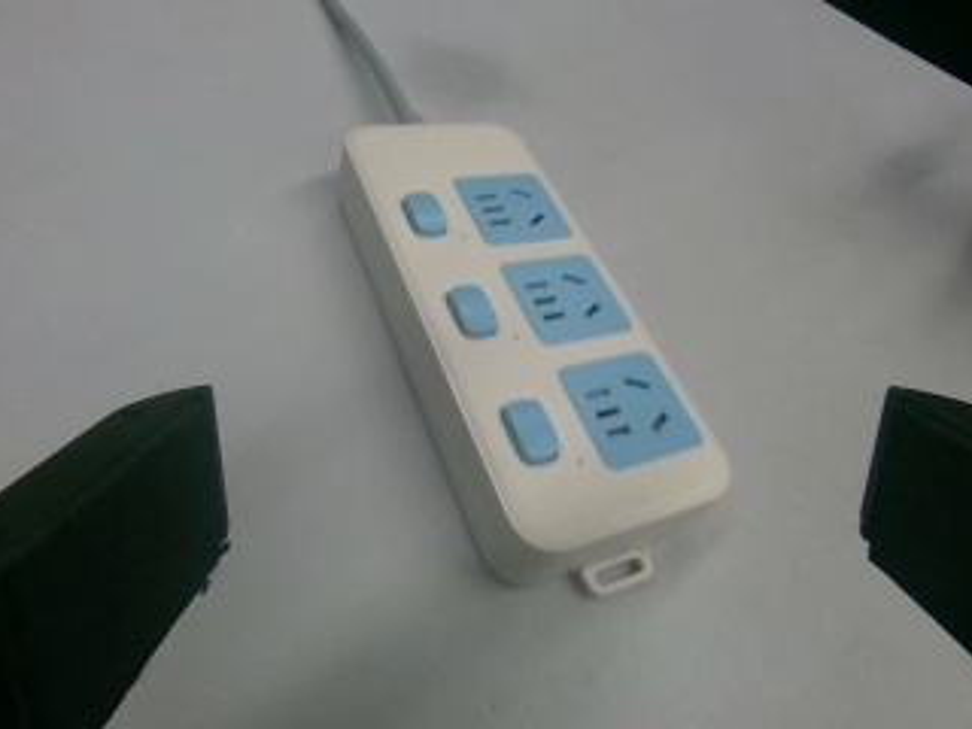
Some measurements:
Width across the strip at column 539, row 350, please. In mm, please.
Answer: 75mm
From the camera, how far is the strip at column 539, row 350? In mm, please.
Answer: 195mm
